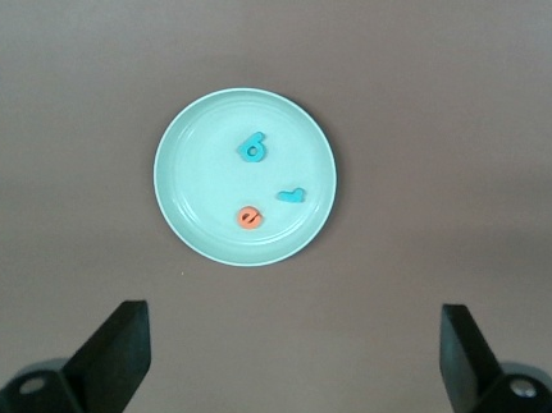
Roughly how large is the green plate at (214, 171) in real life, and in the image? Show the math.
Physical size ≈ 19.9 cm
Edges: (154, 177), (336, 177)
Size in pixels = 336 − 154 = 182 px
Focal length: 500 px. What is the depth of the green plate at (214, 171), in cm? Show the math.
Distance from the camera = focal length × physical size ÷ size in pixels = 500 × 19.9 ÷ 182 = 54.7 cm
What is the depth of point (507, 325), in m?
0.580
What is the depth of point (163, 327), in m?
0.593
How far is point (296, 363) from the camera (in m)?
0.595
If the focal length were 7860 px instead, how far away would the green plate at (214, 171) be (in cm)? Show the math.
Distance from the camera = focal length × physical size ÷ size in pixels = 7860 × 19.9 ÷ 182 = 859.4 cm
